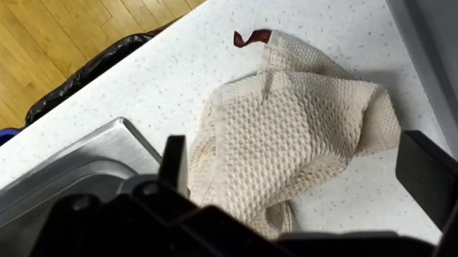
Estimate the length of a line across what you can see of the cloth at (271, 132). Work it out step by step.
Actual size ≈ 13.0 cm
Opposite edges: (206, 101), (345, 168)
Size in the image = √((345 − 206)² + (168 − 101)²) = 154 px
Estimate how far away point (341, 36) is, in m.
0.317
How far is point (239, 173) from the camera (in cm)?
28.2
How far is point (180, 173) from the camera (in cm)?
13.0
